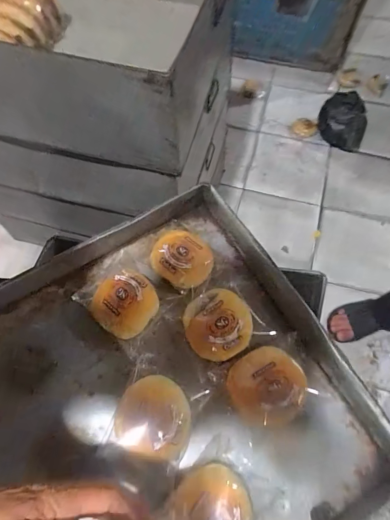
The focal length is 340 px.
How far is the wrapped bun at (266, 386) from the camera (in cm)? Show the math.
Edges: (225, 386), (307, 386)
Physical size ≈ 10.4 cm
Size in pixels = 307 − 225 = 82 px
Depth = focal length × physical size / size in pixels = 340 × 10.4 / 82 = 43.1 cm
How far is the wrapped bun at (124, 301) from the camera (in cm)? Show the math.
Edges: (146, 278), (102, 327)
Physical size ≈ 9.3 cm
Size in pixels = √((146 − 102)² + (327 − 278)²) = 66 px
Depth = focal length × physical size / size in pixels = 340 × 9.3 / 66 = 47.9 cm
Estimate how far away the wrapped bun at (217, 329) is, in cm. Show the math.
Edges: (217, 288), (217, 362)
Physical size ≈ 10.2 cm
Size in pixels = 362 − 288 = 74 px
Depth = focal length × physical size / size in pixels = 340 × 10.2 / 74 = 46.9 cm
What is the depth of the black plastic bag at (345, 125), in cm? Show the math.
Edges: (349, 91), (349, 152)
Physical size ≈ 24.0 cm
Size in pixels = 152 − 91 = 61 px
Depth = focal length × physical size / size in pixels = 340 × 24.0 / 61 = 133.8 cm
